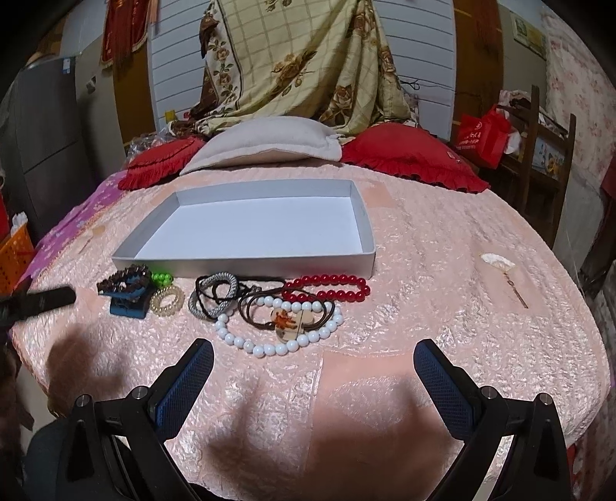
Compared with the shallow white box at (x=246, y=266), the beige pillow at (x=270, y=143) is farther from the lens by 266 millimetres.
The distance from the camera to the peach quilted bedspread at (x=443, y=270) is 246 millimetres.
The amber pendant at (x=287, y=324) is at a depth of 196 millimetres.
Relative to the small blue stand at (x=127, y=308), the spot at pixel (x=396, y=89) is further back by 589 millimetres.
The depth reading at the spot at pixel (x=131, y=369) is 160 millimetres.
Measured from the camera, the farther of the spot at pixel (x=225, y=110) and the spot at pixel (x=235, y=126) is the spot at pixel (x=225, y=110).
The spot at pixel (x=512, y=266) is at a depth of 247 millimetres.
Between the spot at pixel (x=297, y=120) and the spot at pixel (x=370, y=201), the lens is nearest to the spot at pixel (x=370, y=201).
